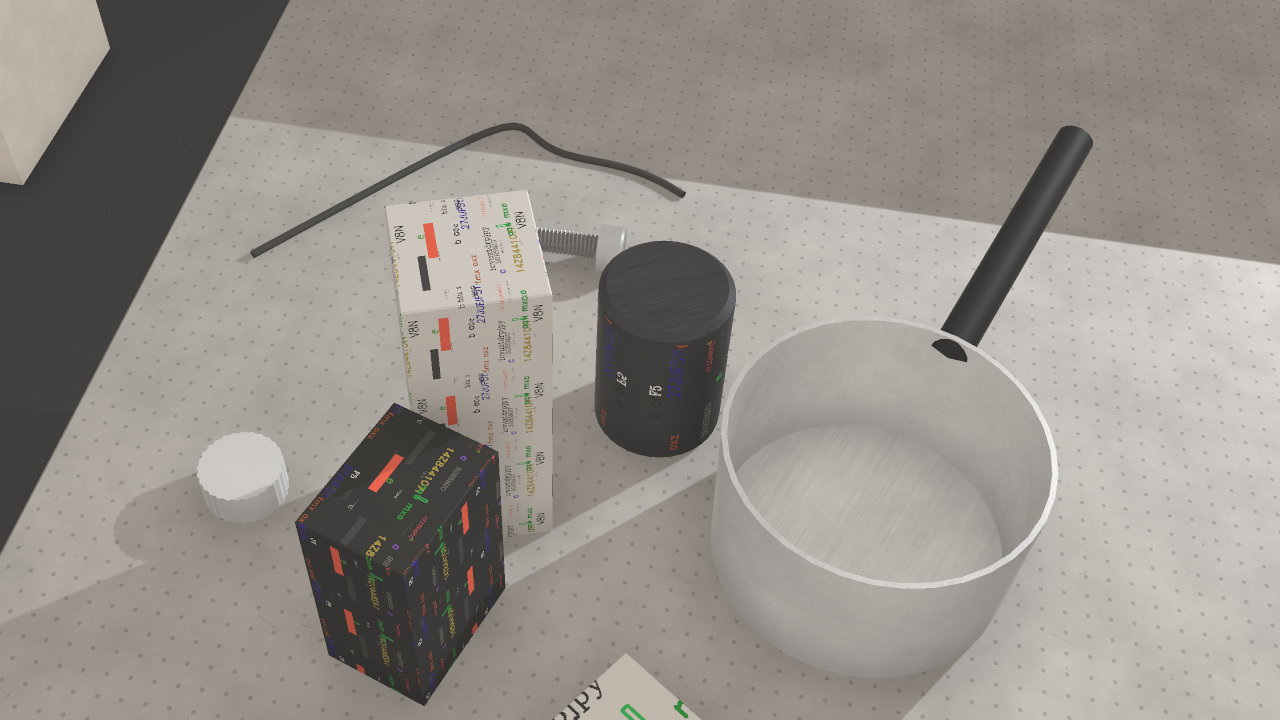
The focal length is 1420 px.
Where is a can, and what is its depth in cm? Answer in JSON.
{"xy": [662, 347], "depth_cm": 74.1}
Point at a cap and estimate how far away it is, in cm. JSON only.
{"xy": [243, 477], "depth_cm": 77.2}
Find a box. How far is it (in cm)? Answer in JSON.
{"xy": [481, 336], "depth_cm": 64.8}
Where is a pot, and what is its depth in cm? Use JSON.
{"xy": [889, 471], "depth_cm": 81.7}
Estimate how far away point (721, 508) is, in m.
0.73
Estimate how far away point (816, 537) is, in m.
0.79
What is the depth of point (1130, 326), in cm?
90.4
